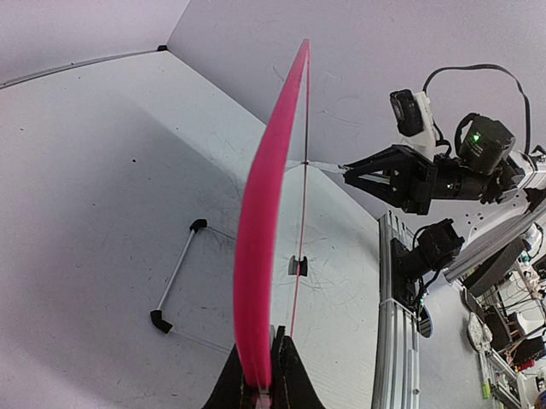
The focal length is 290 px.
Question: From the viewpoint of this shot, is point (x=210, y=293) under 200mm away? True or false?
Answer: false

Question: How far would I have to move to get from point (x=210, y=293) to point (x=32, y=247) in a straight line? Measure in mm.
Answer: 200

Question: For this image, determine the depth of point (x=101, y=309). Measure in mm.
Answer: 229

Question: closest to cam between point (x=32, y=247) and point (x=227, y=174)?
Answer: point (x=32, y=247)

